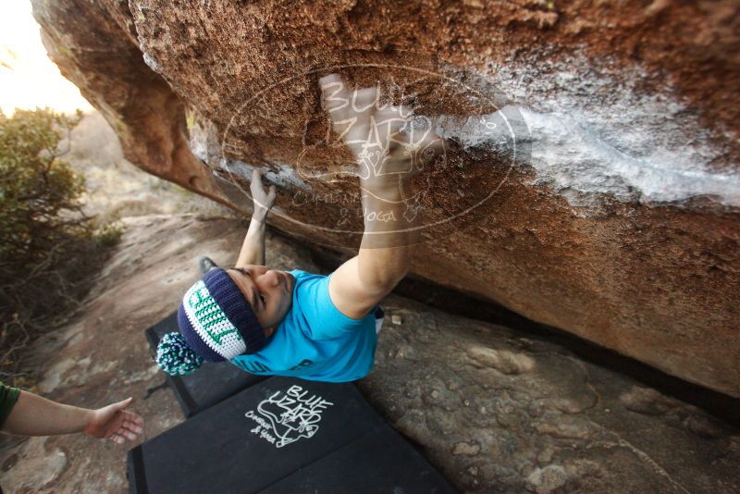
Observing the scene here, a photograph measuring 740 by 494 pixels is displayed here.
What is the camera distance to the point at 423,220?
144 cm

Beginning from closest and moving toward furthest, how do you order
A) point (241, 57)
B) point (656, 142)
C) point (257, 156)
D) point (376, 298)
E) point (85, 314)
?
point (656, 142)
point (376, 298)
point (241, 57)
point (257, 156)
point (85, 314)

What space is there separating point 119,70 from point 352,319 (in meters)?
2.20

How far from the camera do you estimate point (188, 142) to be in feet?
9.47

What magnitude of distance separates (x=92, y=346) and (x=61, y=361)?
0.66ft

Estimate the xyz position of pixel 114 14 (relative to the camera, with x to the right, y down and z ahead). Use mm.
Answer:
(-1057, -962, 1800)

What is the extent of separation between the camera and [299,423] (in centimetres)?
204

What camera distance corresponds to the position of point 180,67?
1.58m

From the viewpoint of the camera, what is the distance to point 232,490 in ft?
5.89

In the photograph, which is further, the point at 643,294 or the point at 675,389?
the point at 675,389

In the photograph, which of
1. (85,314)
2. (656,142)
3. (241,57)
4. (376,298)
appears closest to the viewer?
(656,142)

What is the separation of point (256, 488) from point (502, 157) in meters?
1.60

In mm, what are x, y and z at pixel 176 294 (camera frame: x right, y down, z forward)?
(-1444, 355, 3244)

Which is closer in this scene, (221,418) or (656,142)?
(656,142)

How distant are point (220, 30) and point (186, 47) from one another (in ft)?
0.78

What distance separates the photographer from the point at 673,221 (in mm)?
1021

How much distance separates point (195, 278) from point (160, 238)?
130cm

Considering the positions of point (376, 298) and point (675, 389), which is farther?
point (675, 389)

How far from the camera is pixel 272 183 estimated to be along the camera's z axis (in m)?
2.01

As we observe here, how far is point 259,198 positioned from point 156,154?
1.51 m

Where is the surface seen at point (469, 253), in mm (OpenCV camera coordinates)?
(419, 25, 1834)

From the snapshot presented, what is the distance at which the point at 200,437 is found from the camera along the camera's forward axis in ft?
6.72

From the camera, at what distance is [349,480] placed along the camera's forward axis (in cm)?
173
